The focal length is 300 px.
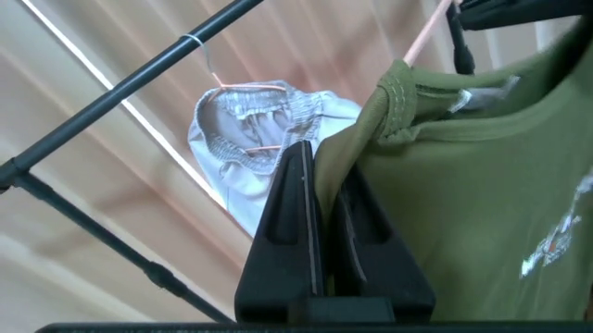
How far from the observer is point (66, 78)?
20.66 inches

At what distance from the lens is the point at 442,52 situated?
85.1cm

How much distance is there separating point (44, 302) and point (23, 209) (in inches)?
11.01

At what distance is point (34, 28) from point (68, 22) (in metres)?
0.047

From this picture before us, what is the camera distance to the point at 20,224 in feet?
2.001

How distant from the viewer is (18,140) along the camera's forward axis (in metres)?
0.550

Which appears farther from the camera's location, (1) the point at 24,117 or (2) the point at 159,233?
(2) the point at 159,233

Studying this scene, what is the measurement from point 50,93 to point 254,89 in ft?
1.225

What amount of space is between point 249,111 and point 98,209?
432 millimetres

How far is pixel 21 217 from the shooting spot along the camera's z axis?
60.0cm

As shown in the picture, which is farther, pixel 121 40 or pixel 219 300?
pixel 219 300

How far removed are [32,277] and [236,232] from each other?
47.2cm

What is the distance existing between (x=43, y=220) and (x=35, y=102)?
0.822 ft

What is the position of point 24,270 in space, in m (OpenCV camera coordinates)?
(-0.593, 0.230, 0.661)

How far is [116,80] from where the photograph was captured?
0.565 meters

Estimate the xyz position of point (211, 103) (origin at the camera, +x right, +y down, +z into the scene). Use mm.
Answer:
(-132, -105, 491)

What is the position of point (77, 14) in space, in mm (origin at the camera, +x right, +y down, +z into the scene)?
(-361, -257, 500)

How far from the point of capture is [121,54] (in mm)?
547

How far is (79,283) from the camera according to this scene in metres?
0.726

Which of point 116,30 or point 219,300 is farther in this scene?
point 219,300

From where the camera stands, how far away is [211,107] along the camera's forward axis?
19.56 inches
